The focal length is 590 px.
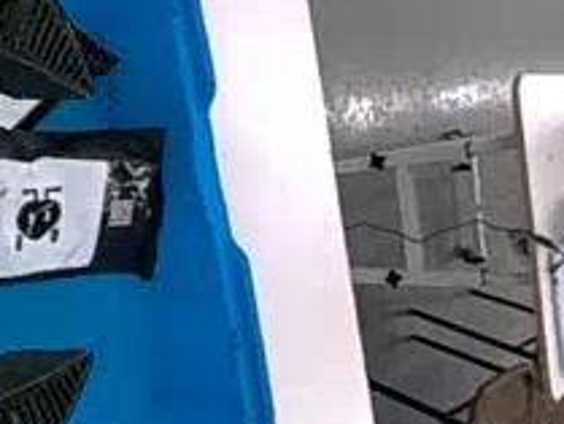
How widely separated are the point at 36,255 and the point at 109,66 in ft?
0.354

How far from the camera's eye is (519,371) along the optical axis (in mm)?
1587

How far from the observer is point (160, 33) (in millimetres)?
305

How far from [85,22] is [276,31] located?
169 mm

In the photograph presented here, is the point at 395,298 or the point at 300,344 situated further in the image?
the point at 395,298

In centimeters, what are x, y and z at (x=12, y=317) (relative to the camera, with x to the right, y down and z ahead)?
(-13.8, 5.4, 29.9)

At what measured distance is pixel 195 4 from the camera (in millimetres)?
301

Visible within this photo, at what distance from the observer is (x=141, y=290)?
13.95 inches

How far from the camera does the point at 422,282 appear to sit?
4.204 ft

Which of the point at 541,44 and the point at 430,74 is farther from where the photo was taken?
the point at 541,44

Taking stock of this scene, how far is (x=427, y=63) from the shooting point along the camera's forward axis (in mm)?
2207

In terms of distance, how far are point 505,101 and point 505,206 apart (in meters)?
0.502

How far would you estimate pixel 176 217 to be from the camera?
1.070 feet

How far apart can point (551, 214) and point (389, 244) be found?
0.898 metres

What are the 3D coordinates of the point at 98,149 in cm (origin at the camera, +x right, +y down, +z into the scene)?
(-9.1, -3.1, 29.2)

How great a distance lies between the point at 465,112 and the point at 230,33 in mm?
2174

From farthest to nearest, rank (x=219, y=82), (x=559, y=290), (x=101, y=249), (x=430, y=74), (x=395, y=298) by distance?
1. (x=430, y=74)
2. (x=395, y=298)
3. (x=559, y=290)
4. (x=219, y=82)
5. (x=101, y=249)

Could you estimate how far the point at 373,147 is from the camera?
192.9 centimetres

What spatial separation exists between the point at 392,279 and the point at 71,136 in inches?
44.04

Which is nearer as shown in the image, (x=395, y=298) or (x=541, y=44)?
(x=395, y=298)

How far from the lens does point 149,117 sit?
1.054 feet

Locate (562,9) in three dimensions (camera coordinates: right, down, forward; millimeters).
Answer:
(1620, -1170, 3348)

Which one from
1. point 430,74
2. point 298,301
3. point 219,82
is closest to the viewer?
point 219,82
